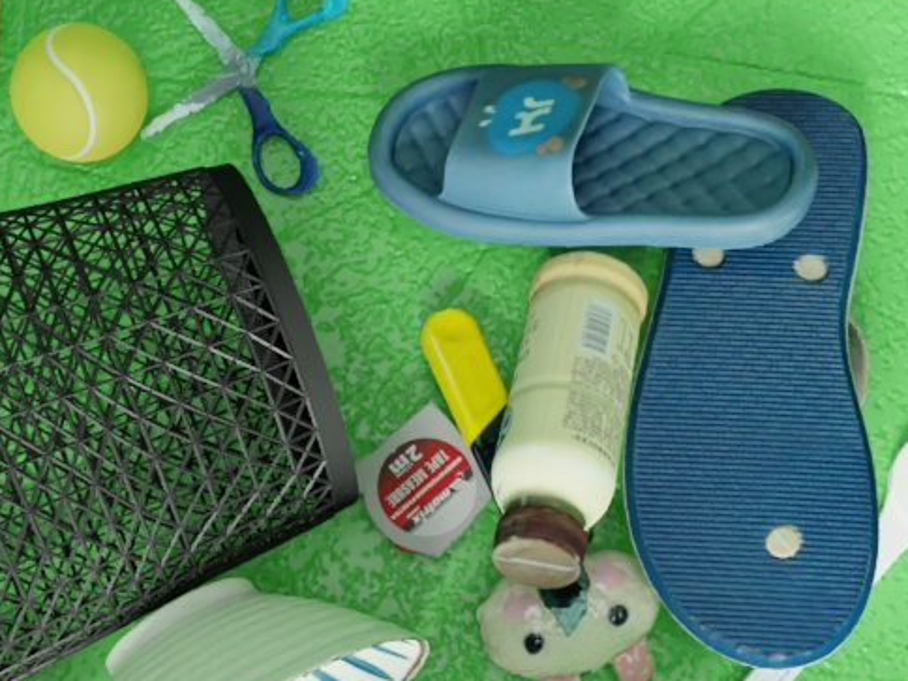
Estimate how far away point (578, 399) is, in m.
0.76
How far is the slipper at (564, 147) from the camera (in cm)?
81.4
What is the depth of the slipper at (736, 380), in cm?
82.6
